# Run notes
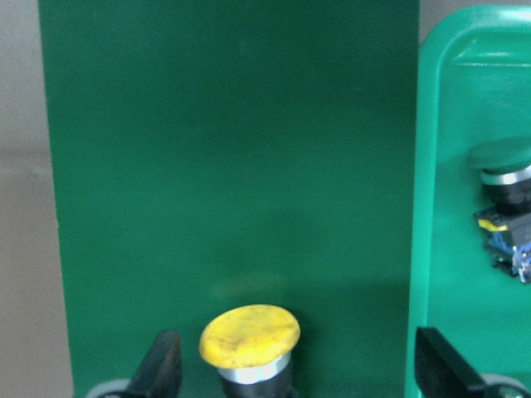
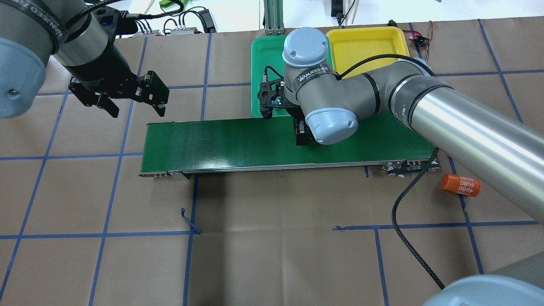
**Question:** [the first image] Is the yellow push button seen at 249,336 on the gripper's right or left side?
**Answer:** left

